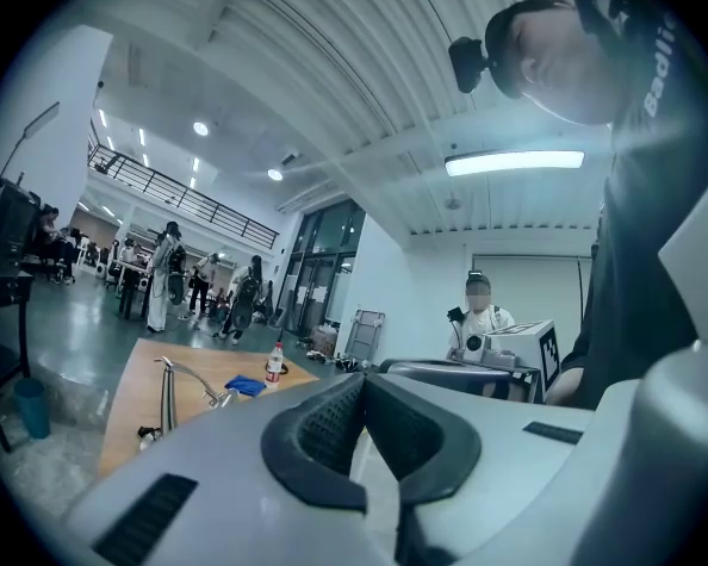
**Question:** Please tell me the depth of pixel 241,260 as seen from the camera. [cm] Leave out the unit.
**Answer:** 526.1

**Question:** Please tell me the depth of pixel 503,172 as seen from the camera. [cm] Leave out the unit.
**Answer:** 137.7

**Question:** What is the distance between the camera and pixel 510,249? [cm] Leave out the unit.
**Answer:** 221.8

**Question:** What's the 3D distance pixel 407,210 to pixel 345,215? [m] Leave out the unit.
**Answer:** 2.665

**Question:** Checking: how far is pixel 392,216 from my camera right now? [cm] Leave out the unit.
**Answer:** 258.8

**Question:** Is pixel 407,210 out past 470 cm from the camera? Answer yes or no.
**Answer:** no

